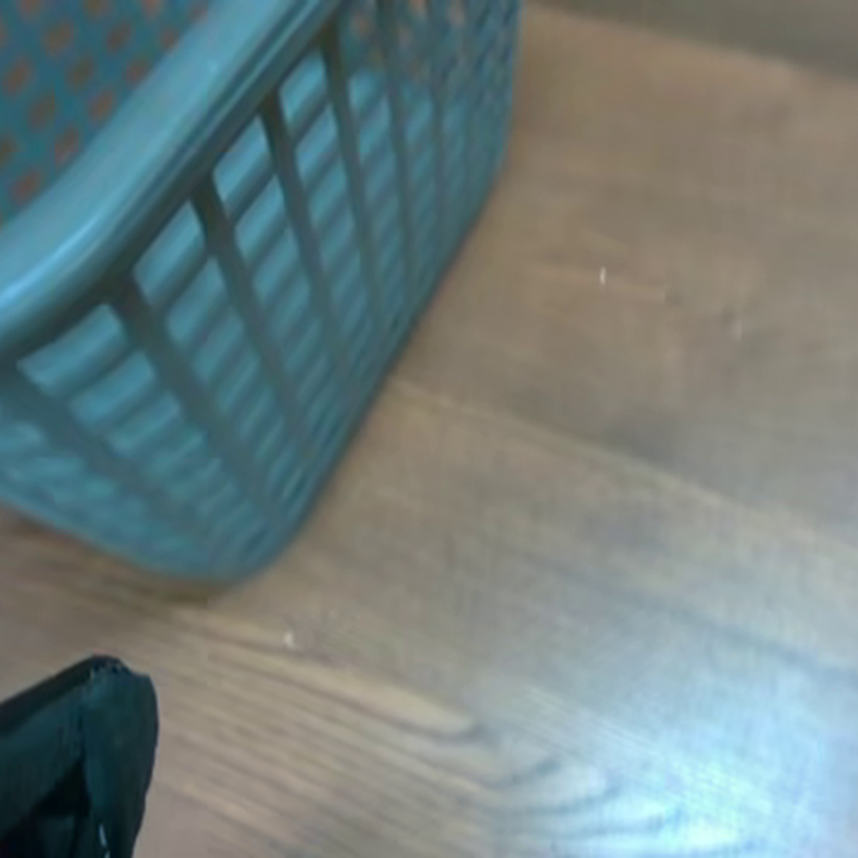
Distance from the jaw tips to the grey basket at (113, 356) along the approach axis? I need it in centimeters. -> That'd be 13.2 centimeters.
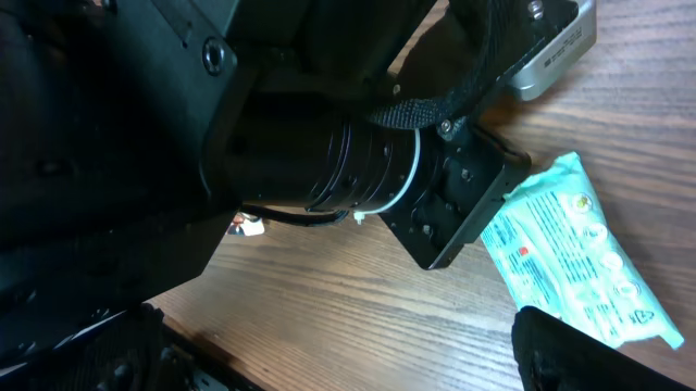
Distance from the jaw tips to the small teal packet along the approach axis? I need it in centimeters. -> That'd be 10.8 centimeters.
